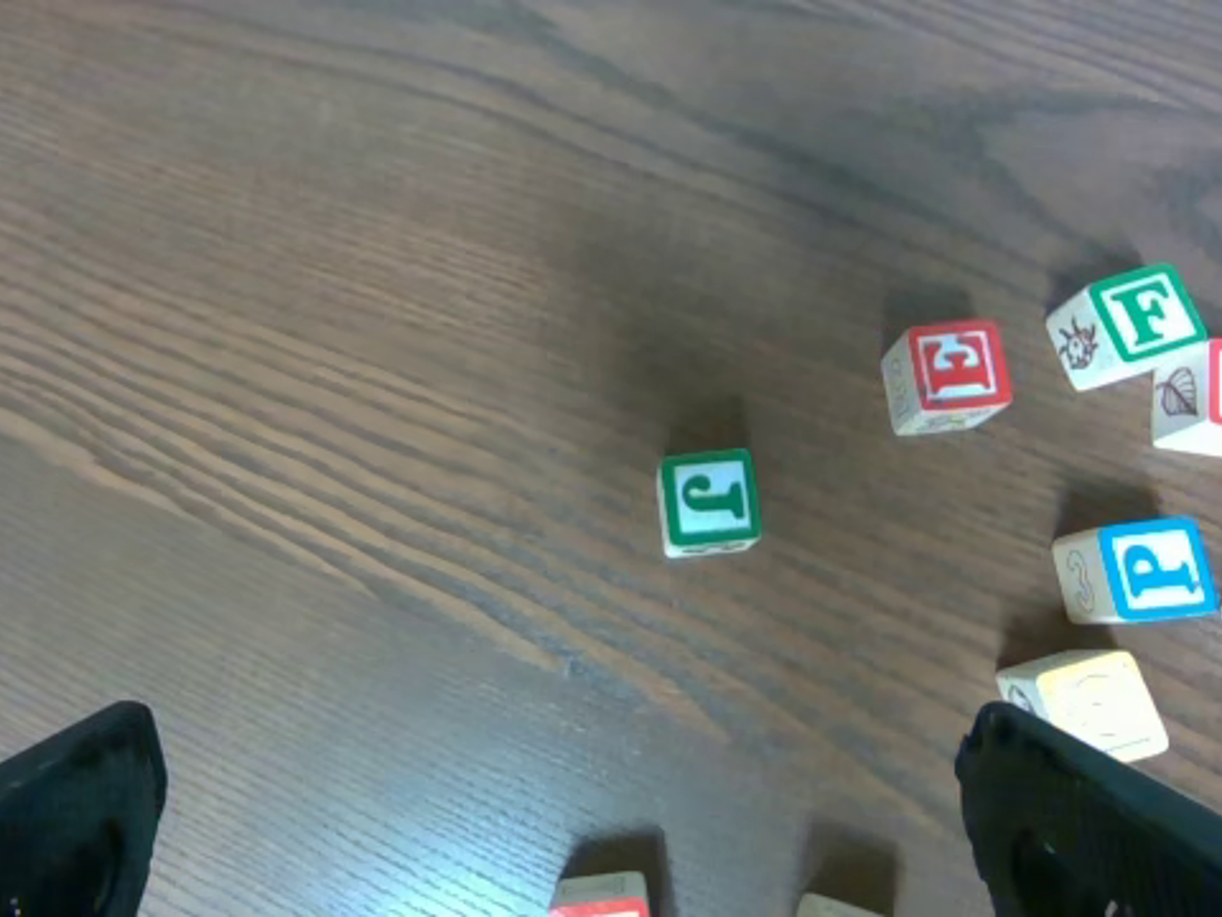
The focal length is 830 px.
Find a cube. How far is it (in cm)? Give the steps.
Pixel: (1134, 564)
Endpoints: (1127, 522), (1142, 623)
Size in pixels = √((1142 − 1127)² + (623 − 522)²) = 102 px
True size ≈ 3.1 cm
Depth = focal length × true size / size in pixels = 830 × 3.1 / 102 = 25.2 cm
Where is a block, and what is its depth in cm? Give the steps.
Pixel: (1126, 319)
Endpoints: (1100, 280), (1146, 371)
Size in pixels = √((1146 − 1100)² + (371 − 280)²) = 102 px
True size ≈ 3.4 cm
Depth = focal length × true size / size in pixels = 830 × 3.4 / 102 = 27.7 cm
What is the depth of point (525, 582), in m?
0.300
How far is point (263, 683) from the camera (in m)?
0.300
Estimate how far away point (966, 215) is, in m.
0.318
